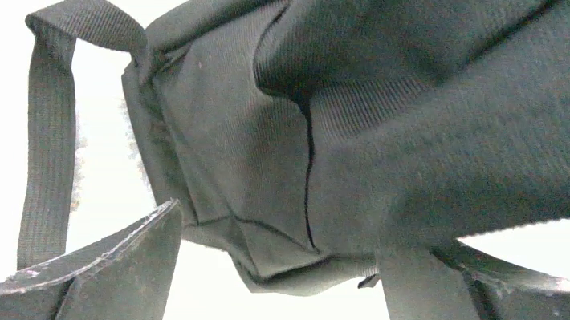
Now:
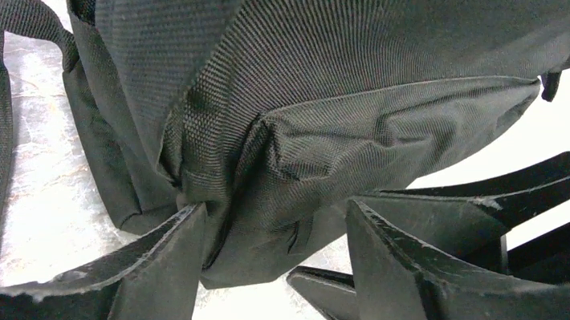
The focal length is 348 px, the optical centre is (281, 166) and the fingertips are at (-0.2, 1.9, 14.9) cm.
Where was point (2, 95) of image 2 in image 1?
[67, 101]
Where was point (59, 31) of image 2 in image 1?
[142, 44]
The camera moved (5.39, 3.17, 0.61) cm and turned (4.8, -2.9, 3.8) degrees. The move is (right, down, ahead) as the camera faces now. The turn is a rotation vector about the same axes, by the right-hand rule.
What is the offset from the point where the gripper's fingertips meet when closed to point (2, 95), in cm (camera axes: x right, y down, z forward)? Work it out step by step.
Match in image 1: (67, 101)
Lens distortion: small
Corrected for the turn = (67, 101) rotated by (-4.8, 2.9, -3.8) degrees = (90, 145)
Shift in x = 90 - 2 = 88 px
Pixels from centre = 90 - 281 = -191 px
Depth = (focal length × move right - pixels from centre × move ahead) / shift = (348 × 5.39 - (-191) × 0.61) / 88 = (1875.72 - (-116.51)) / 88 = 1992.23 / 88 = 22.6 cm
Right of the camera ≈ -18.4 cm
Down from the camera ≈ -4.7 cm
Offset = (right, down, depth) - fingertips = (-18.4, -4.7, 22.6) - (-0.2, 1.9, 14.9) = (-18.2, -6.6, 7.7) cm
Between the fingers? no
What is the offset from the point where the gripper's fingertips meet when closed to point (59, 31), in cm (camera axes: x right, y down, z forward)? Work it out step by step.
Match in image 1: (142, 44)
Lens distortion: small
Corrected for the turn = (142, 44) rotated by (-4.8, 2.9, -3.8) degrees = (159, 86)
Shift in x = 159 - 59 = 100 px
Pixels from centre = 159 - 281 = -122 px
Depth = (focal length × move right - pixels from centre × move ahead) / shift = (348 × 5.39 - (-122) × 0.61) / 100 = (1875.72 - (-74.42)) / 100 = 1950.14 / 100 = 19.5 cm
Right of the camera ≈ -12.7 cm
Down from the camera ≈ -7.7 cm
Offset = (right, down, depth) - fingertips = (-12.7, -7.7, 19.5) - (-0.2, 1.9, 14.9) = (-12.5, -9.6, 4.6) cm
Between the fingers? no
